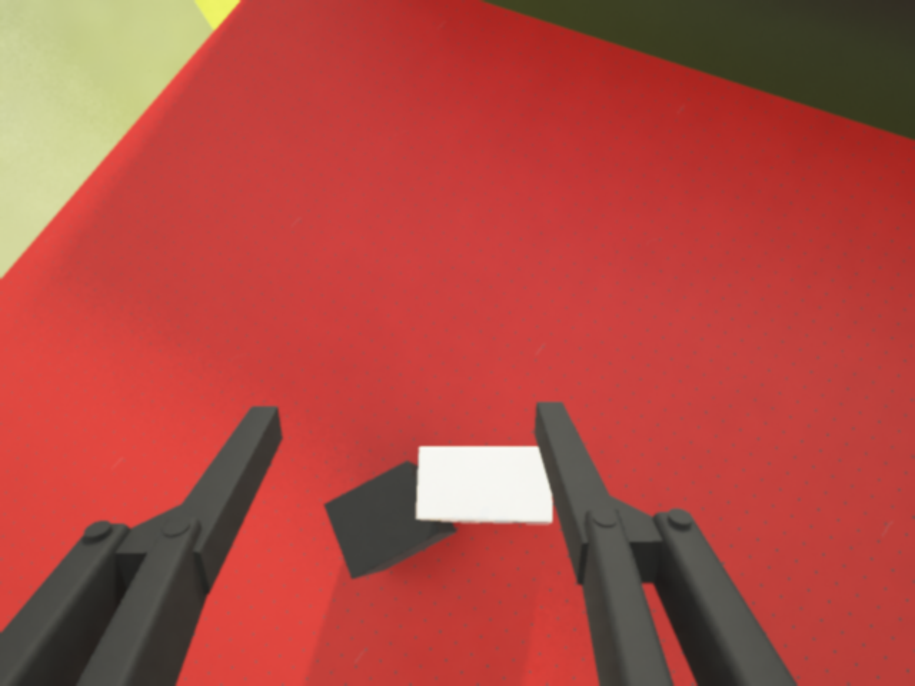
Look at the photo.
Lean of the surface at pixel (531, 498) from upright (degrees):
90
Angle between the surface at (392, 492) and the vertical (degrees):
90
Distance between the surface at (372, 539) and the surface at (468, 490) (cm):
10.1
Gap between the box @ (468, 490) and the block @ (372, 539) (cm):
0.5
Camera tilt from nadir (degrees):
21
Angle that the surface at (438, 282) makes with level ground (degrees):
0
